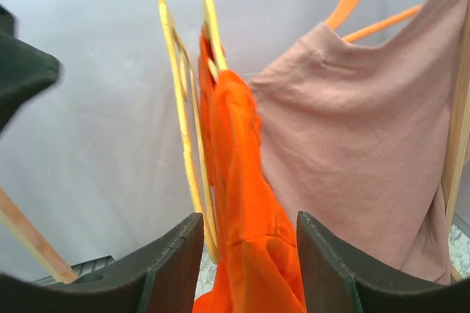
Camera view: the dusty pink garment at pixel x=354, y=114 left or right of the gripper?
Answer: Right
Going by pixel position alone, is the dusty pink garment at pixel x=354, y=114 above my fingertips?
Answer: Yes
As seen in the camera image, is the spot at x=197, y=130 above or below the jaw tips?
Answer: Above
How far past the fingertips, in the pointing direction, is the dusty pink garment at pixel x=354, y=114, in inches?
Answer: Approximately 8.4in
